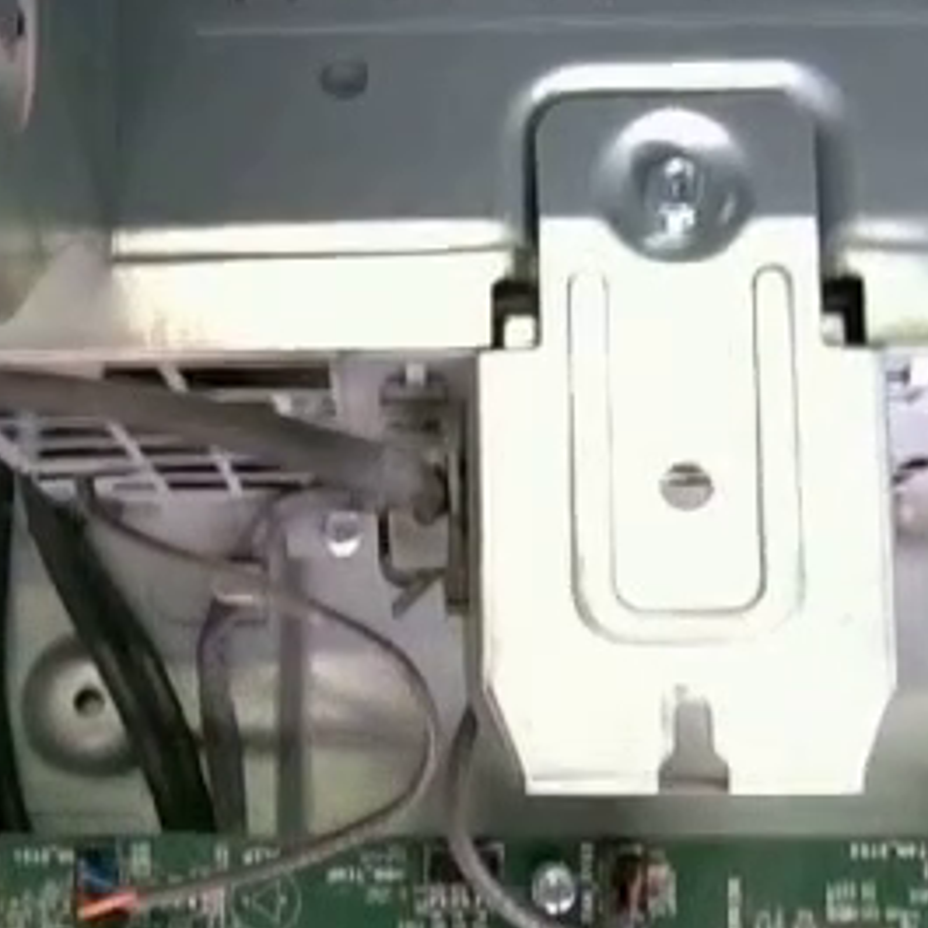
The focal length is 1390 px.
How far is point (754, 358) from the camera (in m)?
0.163
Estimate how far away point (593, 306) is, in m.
0.166
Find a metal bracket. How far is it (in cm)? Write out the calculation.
Position in the image: (681, 446)
Edges: (668, 96), (690, 698)
Apparent size = sqrt((690 - 668)^2 + (698 - 96)^2) = 602 px
True size ≈ 7.3 cm
Depth = focal length * true size / apparent size = 1390 * 7.3 / 602 = 16.9 cm
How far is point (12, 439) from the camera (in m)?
0.214
